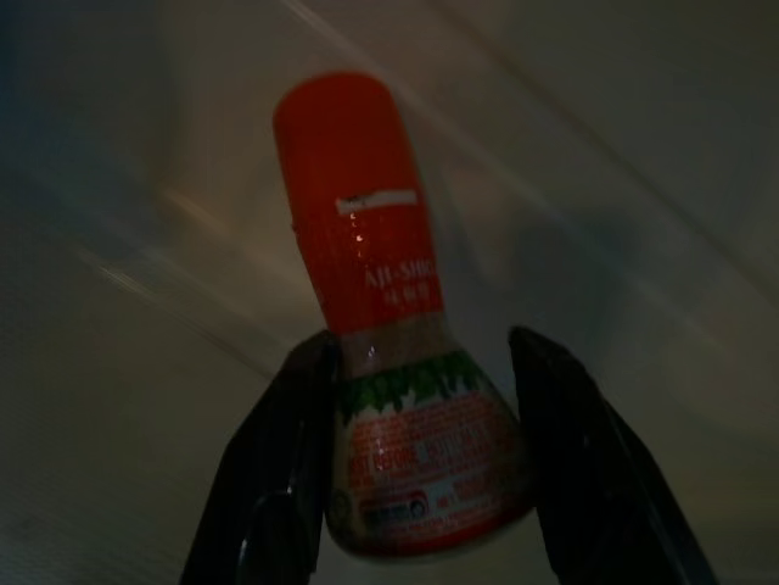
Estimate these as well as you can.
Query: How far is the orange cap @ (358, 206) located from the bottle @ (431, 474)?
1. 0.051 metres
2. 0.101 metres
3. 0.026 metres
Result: 1.
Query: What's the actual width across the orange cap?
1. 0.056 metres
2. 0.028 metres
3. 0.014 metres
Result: 2.
